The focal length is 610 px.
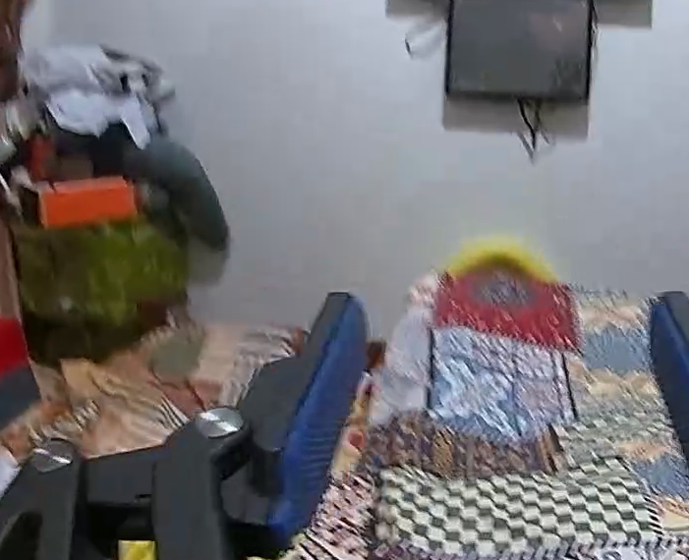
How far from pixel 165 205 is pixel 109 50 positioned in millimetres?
532

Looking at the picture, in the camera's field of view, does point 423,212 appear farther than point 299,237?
No

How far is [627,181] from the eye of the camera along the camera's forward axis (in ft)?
5.14

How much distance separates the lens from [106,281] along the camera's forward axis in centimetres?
160.0

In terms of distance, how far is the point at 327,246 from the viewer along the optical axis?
6.176ft

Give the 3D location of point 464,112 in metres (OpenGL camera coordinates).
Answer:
(0.335, 0.474, -1.641)

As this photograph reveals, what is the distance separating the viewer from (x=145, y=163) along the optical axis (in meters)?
1.65

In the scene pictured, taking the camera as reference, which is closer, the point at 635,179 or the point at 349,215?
the point at 635,179

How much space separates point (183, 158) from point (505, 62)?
0.97 meters

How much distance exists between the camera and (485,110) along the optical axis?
5.320 feet

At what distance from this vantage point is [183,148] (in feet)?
5.72

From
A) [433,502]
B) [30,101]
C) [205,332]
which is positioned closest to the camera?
[433,502]

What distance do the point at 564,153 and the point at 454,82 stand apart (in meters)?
0.38

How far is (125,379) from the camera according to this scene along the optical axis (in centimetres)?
110.0

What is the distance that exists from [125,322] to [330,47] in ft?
3.26

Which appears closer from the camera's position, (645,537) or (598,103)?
(645,537)

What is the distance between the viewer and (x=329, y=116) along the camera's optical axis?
1.76 m

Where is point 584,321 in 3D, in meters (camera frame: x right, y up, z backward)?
(0.404, -0.081, -0.981)

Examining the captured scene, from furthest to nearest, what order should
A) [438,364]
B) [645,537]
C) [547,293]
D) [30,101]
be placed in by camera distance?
[30,101], [547,293], [438,364], [645,537]

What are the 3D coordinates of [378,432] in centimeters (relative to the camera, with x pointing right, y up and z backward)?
(3.9, -20.9, -81.1)

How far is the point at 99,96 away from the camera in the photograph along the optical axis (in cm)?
161.5

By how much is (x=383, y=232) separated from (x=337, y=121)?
35.8 centimetres

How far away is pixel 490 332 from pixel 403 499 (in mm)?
442
